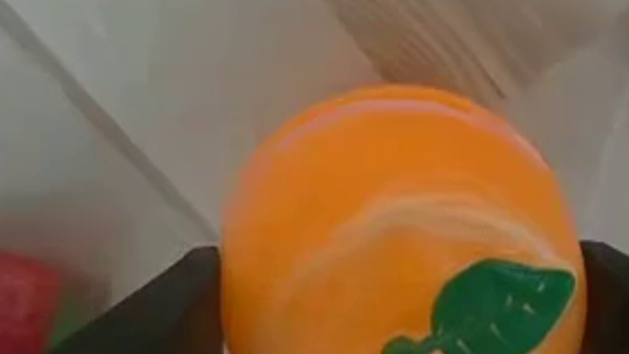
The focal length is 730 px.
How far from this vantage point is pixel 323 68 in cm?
12.7

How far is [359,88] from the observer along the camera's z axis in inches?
5.03

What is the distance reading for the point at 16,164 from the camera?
0.458 feet

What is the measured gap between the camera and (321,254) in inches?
3.41

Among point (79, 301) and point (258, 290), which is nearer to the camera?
point (258, 290)

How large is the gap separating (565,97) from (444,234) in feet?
0.172

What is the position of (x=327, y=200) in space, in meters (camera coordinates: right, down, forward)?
(0.002, 0.003, 0.090)

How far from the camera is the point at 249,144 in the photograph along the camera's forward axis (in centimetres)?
13.3

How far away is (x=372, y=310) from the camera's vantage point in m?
0.087

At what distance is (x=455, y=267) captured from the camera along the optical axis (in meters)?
0.086

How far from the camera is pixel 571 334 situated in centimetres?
9.0

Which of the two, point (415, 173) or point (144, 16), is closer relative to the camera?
point (415, 173)

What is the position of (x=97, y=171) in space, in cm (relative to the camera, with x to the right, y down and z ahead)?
(-4.1, -0.1, 13.8)

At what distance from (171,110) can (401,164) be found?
0.058 m

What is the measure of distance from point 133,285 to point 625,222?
95mm

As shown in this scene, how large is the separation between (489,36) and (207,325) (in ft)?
0.223

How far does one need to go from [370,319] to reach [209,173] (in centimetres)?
5.8

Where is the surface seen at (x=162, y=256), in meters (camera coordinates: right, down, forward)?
(-0.030, 0.015, 0.143)

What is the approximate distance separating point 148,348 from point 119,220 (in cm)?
7.2

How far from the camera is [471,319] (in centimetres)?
8.6
